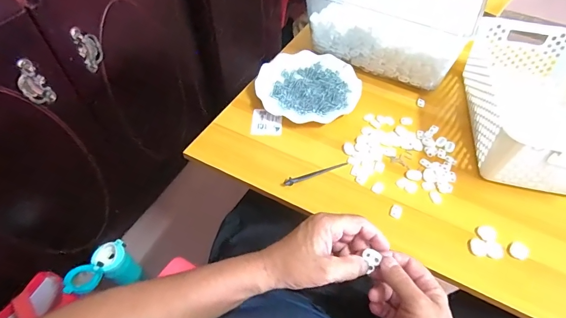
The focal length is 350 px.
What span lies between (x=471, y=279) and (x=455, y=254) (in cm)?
3.4

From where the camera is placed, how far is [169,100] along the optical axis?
90.3 cm

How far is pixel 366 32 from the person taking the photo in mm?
581

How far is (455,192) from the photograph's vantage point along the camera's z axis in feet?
1.615

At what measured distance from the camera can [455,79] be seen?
64.7 cm

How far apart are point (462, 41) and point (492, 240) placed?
0.306 metres

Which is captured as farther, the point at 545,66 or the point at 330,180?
the point at 545,66

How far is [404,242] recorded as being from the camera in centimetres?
46.5

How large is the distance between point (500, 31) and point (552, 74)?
13.3 cm

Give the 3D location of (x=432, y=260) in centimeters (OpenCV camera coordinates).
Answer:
(20.0, 13.4, 45.6)

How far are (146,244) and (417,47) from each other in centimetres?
87.1

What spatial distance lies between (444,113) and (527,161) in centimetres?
18.1

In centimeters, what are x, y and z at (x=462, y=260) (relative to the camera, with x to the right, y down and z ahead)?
(23.6, 13.2, 44.6)

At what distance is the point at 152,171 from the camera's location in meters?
0.949

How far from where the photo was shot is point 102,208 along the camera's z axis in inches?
34.58

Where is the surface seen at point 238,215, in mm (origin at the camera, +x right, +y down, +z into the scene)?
(-70, 92, 583)

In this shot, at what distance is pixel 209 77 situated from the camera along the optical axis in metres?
0.979

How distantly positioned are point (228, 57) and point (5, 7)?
0.567 meters

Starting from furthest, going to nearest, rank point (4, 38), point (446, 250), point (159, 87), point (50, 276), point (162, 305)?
point (159, 87), point (50, 276), point (4, 38), point (446, 250), point (162, 305)

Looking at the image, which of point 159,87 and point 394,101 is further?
point 159,87

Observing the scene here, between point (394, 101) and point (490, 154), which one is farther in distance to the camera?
point (394, 101)

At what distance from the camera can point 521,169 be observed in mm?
458

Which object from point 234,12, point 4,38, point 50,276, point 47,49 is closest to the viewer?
point 4,38
